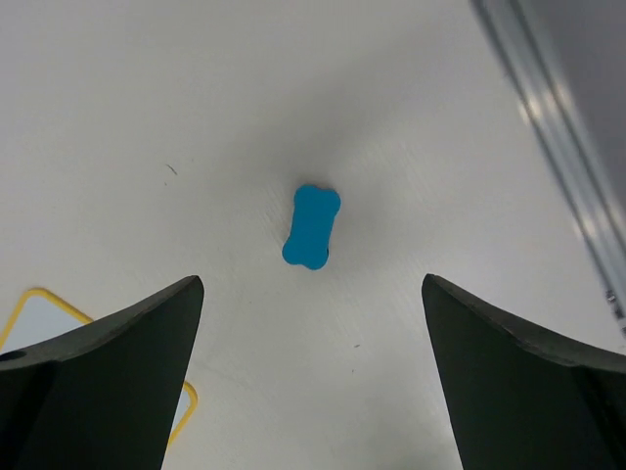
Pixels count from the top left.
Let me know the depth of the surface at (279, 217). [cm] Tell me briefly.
The surface at (279, 217) has a depth from the camera of 36.1 cm.
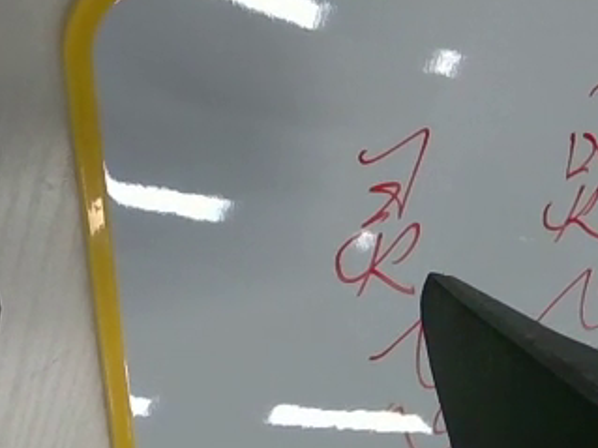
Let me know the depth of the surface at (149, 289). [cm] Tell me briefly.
The surface at (149, 289) has a depth from the camera of 18.6 cm.
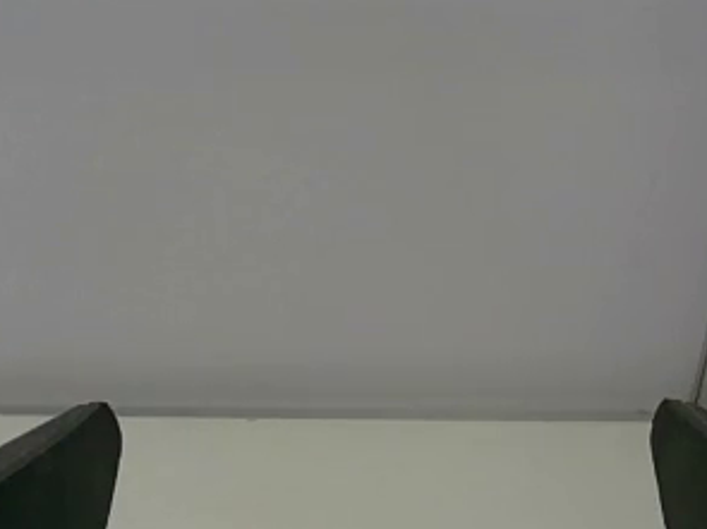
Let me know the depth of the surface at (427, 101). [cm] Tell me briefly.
The surface at (427, 101) has a depth from the camera of 78.5 cm.
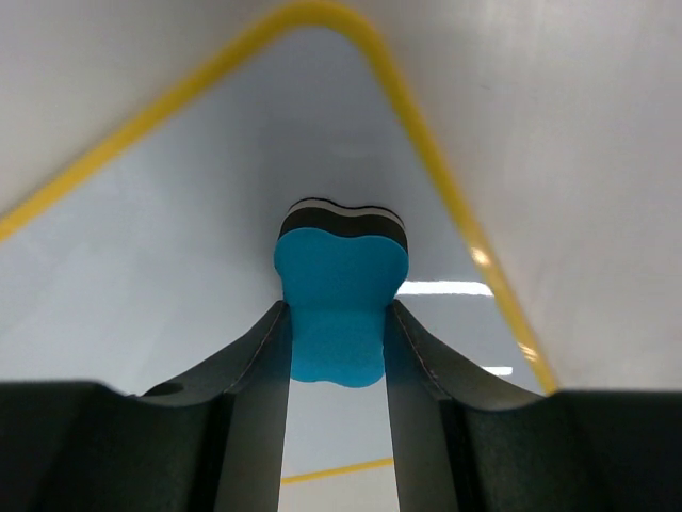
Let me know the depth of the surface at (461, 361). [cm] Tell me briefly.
The surface at (461, 361) has a depth from the camera of 9.2 cm.
